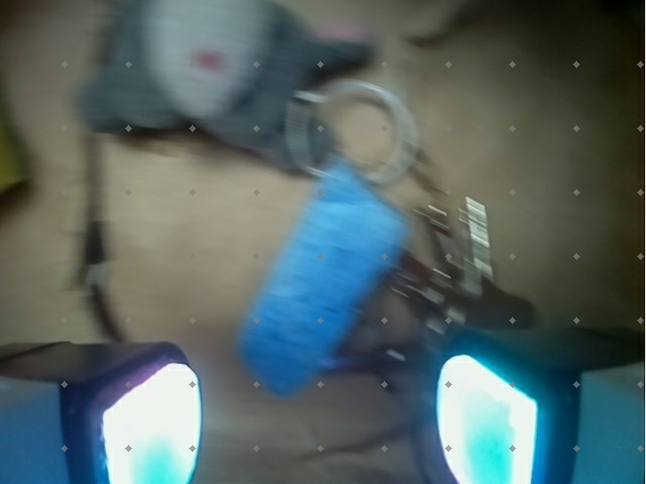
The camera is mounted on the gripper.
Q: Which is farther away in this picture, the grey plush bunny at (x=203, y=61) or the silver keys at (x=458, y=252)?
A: the silver keys
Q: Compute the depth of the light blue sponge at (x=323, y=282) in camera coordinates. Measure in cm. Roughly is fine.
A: 10 cm
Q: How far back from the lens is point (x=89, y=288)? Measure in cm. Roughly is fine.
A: 11 cm
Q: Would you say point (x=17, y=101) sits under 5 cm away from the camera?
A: no
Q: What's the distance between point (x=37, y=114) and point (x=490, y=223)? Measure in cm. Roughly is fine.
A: 16 cm
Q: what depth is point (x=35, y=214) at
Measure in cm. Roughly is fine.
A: 11 cm
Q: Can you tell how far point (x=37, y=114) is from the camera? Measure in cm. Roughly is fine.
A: 11 cm
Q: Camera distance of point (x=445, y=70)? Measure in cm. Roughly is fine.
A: 11 cm
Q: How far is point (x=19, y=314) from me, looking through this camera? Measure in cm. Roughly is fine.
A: 11 cm
